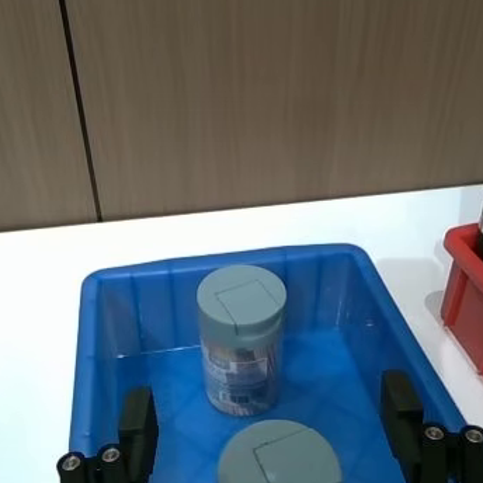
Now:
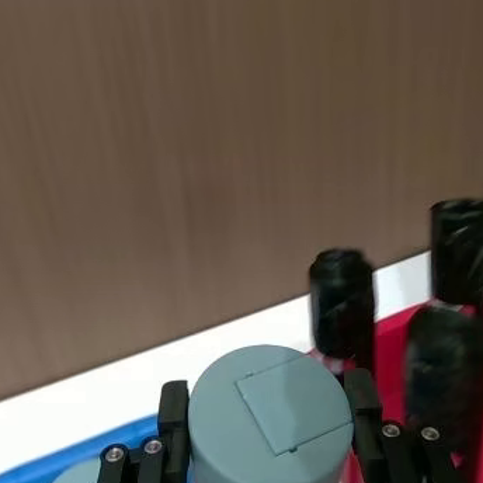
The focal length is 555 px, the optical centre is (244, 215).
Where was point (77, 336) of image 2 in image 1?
[221, 174]
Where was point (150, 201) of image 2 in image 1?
[322, 48]
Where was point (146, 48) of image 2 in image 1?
out of view
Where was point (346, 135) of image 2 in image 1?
out of view
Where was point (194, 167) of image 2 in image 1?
[375, 20]
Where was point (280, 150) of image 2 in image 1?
[469, 21]
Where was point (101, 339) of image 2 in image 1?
[242, 182]
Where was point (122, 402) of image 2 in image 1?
[255, 243]
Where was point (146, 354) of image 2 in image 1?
[281, 208]
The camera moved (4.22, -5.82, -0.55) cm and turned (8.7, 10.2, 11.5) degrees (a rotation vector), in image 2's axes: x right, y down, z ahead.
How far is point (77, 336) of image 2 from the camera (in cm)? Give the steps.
In image 1: (221, 174)
Lens distortion: small
With the camera's turn undone = (221, 174) rotated by (-8.7, -10.2, -11.5) degrees = (121, 274)
Shift in y = 274 − 336 = -62 px
Pixels from centre = 274 − 215 = 59 px
Depth = (focal length × move down − pixels from centre × move ahead) / shift = (555 × (-5.82) − 59 × (-0.55)) / (-62) = (-3230.1 − (-32.45)) / (-62) = -3197.65 / (-62) = 51.6 cm
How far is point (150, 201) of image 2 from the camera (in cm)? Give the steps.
In image 1: (322, 48)
Lens distortion: small
With the camera's turn undone = (322, 48) rotated by (-8.7, -10.2, -11.5) degrees = (197, 135)
Shift in y = 135 − 201 = -66 px
Pixels from centre = 135 − 215 = -80 px
Depth = (focal length × move down − pixels from centre × move ahead) / shift = (555 × (-5.82) − (-80) × (-0.55)) / (-66) = (-3230.1 − 44) / (-66) = -3274.1 / (-66) = 49.6 cm
